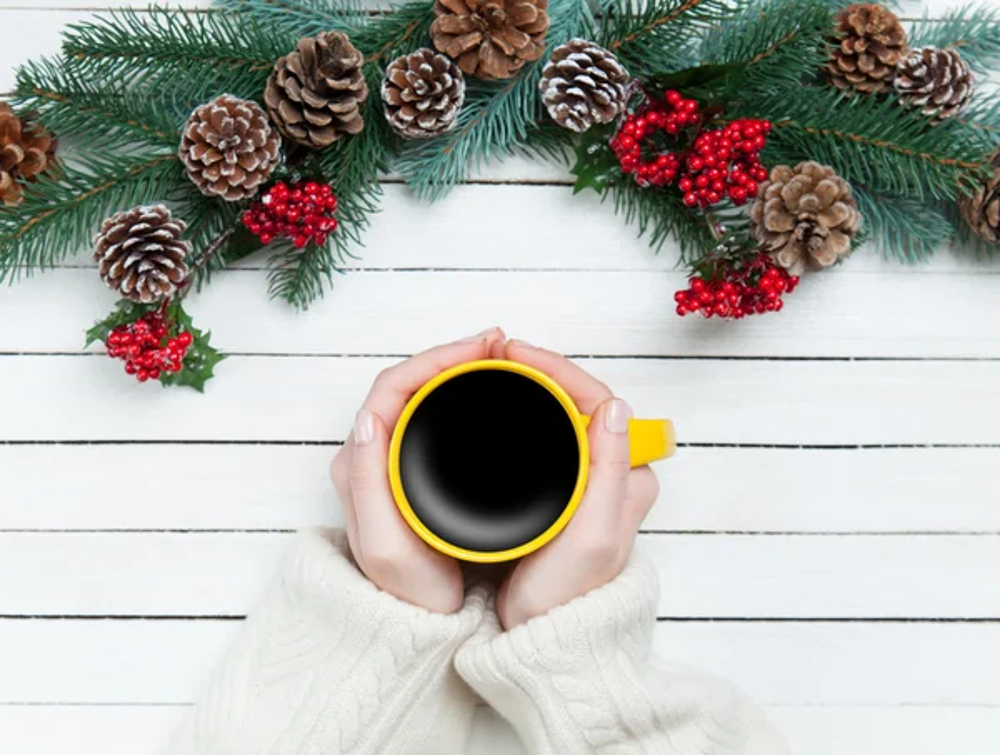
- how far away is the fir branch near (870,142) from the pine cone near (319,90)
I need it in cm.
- 25.8 cm
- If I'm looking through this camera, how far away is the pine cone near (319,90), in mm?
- 654 mm
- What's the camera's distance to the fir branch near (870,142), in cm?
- 66.9 cm
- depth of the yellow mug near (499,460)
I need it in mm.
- 627 mm
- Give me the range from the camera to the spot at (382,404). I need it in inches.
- 24.8 in
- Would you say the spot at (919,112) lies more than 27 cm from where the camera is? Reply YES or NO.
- YES
